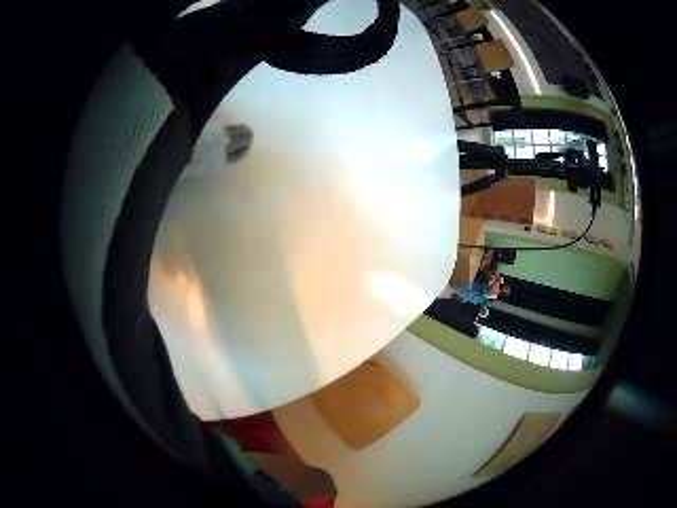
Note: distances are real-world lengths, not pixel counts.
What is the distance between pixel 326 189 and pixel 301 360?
0.568 ft

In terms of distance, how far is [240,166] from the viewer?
0.283 feet

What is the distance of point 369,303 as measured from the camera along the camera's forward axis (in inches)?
7.03

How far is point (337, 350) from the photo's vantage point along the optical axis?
168 millimetres

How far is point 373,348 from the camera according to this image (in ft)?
0.68

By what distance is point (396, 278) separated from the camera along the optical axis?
198 mm

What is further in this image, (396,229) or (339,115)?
(396,229)

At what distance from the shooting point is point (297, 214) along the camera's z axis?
116 millimetres

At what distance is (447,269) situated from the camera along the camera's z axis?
11.82 inches

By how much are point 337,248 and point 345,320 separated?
8.4 cm

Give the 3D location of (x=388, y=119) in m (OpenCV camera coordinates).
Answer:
(0.048, -0.136, 0.141)

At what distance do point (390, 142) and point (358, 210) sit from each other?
0.09m

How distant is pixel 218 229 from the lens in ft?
0.29

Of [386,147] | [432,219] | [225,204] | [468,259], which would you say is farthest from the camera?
[468,259]

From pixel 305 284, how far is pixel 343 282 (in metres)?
0.04

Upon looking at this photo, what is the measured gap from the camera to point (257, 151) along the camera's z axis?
90 mm

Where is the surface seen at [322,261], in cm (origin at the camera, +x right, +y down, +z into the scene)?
(-1.8, 1.5, 13.5)

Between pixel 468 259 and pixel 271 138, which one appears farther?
pixel 468 259

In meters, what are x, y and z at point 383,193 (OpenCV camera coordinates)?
(0.041, -0.052, 0.158)

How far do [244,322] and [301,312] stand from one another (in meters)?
0.05

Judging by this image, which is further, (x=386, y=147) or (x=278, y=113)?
(x=386, y=147)

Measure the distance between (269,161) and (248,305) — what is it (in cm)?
10.8

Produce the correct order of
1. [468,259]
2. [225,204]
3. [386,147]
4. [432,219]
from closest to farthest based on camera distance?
[225,204] → [386,147] → [432,219] → [468,259]
